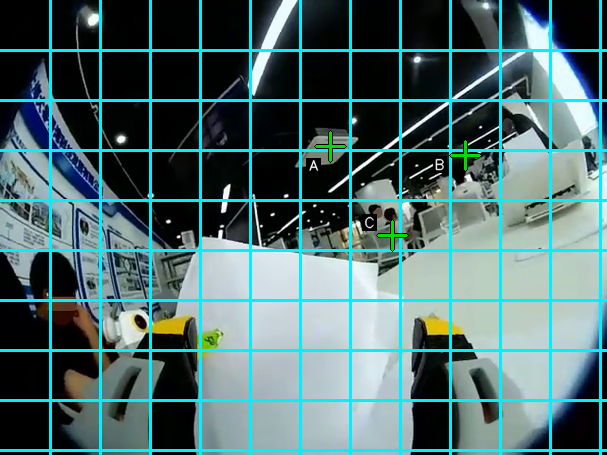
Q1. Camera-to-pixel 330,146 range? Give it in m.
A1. 3.15 m

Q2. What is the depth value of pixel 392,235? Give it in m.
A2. 2.68 m

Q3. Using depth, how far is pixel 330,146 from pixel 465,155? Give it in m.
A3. 2.27 m

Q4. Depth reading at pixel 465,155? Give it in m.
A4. 2.13 m

